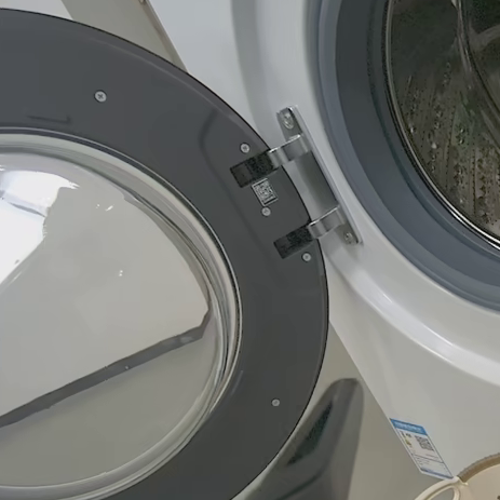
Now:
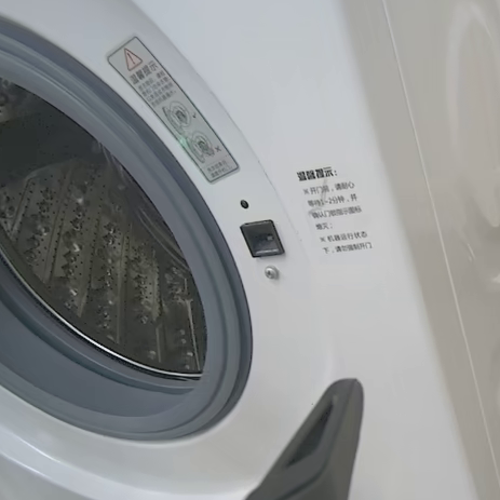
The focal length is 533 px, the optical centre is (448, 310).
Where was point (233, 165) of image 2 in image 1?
out of view
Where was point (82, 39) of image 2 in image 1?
out of view
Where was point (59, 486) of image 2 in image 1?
[443, 360]
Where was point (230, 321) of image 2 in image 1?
out of view
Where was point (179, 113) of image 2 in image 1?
out of view
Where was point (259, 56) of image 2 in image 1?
out of view
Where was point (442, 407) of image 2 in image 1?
out of view
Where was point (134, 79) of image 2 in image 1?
out of view
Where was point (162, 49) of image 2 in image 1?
out of view
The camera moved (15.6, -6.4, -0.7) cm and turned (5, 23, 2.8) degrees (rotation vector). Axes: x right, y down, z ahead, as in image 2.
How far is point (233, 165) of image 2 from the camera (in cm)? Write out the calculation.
Same point in image 1: out of view, so can't triangulate
Estimated depth: about 28.5 cm
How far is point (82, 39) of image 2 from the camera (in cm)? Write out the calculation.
Same point in image 1: out of view, so can't triangulate
Estimated depth: about 26.5 cm
